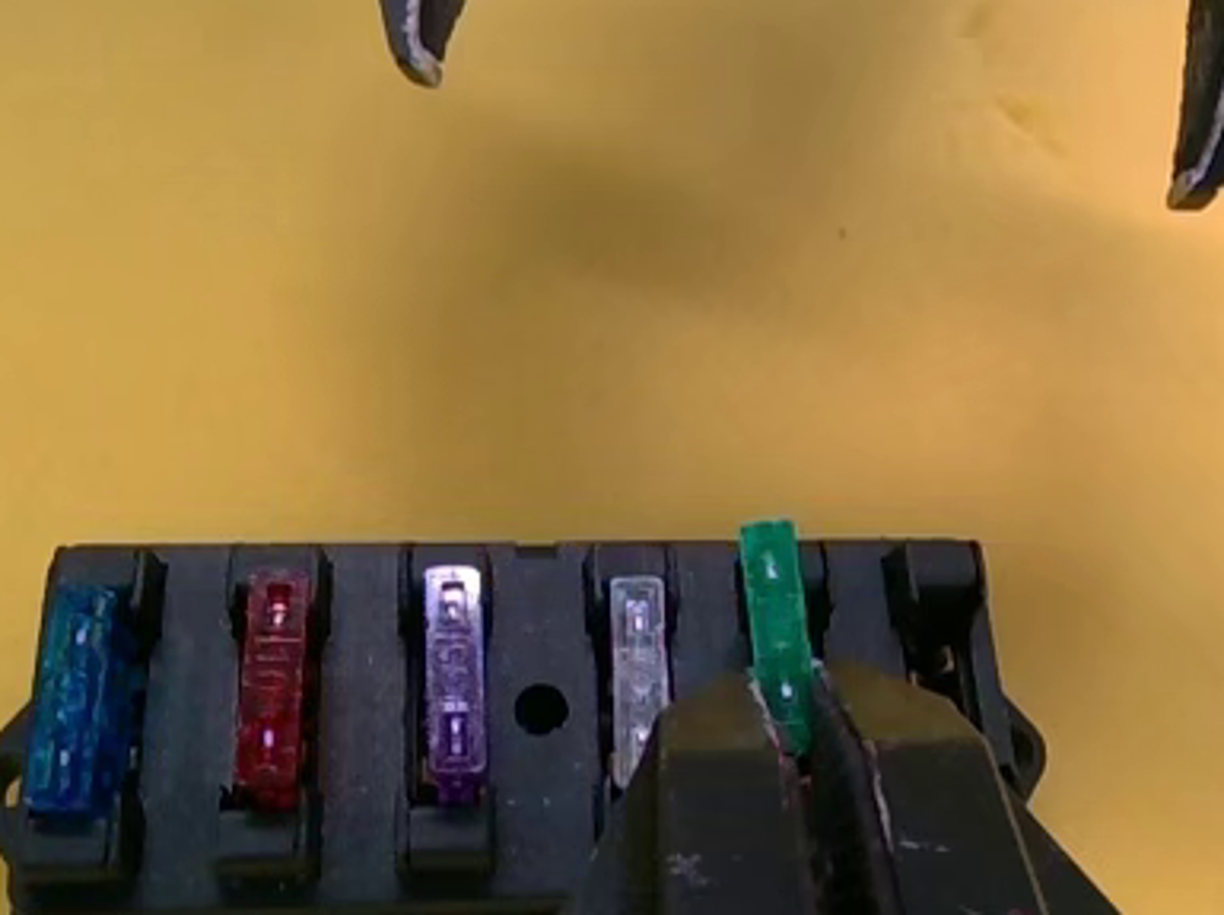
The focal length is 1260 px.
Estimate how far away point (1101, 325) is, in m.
0.17
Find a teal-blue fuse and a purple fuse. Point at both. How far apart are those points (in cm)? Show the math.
Teal-blue fuse: pixel (77, 700), depth ≈ 10.8 cm
Purple fuse: pixel (456, 681), depth ≈ 11.0 cm
Difference across the image ≈ 3.2 cm
Depth difference = 11.0 - 10.8 = 0.2 cm
Distance = sqrt(difference across the image^2 + depth difference^2) = sqrt(3.2^2 + 0.2^2) = 3.2 cm
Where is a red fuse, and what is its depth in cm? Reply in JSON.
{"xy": [275, 694], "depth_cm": 10.8}
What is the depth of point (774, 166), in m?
0.18
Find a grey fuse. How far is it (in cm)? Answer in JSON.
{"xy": [637, 681], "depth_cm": 11.5}
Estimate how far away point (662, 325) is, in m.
0.16
